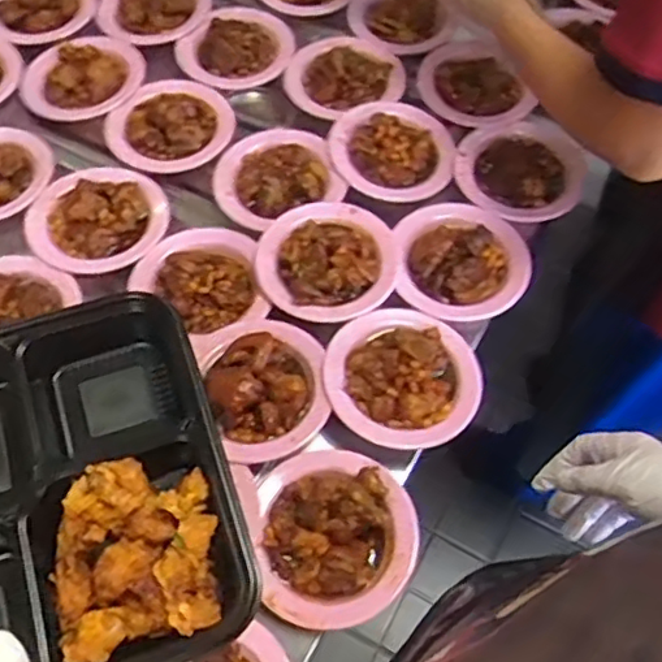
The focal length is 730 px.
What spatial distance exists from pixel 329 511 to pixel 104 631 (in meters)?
0.282

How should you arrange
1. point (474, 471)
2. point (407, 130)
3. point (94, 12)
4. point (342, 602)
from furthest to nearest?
point (474, 471)
point (94, 12)
point (407, 130)
point (342, 602)

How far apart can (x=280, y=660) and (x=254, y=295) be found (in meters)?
0.337

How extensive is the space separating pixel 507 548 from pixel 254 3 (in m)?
1.046

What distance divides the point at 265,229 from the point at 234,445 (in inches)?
9.83

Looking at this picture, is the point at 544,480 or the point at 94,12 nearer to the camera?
the point at 544,480

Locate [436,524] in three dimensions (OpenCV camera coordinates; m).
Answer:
(0.203, 0.373, 1.408)

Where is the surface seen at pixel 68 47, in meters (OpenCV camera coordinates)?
(-0.315, -0.341, 0.876)

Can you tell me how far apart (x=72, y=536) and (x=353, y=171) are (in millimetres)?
536

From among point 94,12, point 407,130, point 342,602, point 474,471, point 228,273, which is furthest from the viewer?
point 474,471

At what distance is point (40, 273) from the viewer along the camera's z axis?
2.447 ft

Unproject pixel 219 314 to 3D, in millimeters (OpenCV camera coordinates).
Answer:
(-112, -17, 734)

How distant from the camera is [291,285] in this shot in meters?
0.737

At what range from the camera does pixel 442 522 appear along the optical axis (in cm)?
140.8

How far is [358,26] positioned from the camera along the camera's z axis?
929 mm

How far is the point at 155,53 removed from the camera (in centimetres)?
91.2

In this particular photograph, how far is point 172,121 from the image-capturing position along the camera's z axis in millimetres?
825

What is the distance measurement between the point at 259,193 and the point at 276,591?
41.9 cm

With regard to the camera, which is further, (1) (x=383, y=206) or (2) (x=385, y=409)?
(1) (x=383, y=206)

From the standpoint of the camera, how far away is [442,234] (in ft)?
2.536

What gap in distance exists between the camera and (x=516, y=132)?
0.853 m

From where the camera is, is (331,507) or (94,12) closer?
(331,507)

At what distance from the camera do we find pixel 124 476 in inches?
15.84
